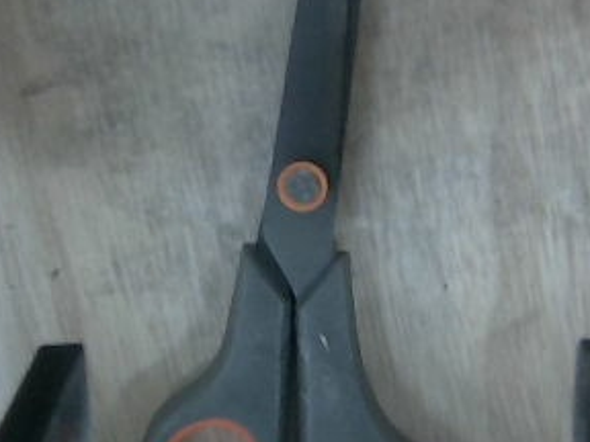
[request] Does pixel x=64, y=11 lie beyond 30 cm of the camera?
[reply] No
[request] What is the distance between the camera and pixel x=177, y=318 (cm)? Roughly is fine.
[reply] 21
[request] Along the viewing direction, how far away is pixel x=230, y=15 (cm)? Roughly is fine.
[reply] 19
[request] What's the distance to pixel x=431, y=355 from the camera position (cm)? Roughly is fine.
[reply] 21
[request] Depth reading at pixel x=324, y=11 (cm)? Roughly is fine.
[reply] 18
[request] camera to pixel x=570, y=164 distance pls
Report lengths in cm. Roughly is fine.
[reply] 19
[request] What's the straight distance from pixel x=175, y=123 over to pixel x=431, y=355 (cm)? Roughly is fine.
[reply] 7
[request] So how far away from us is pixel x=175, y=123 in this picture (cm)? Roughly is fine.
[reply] 20
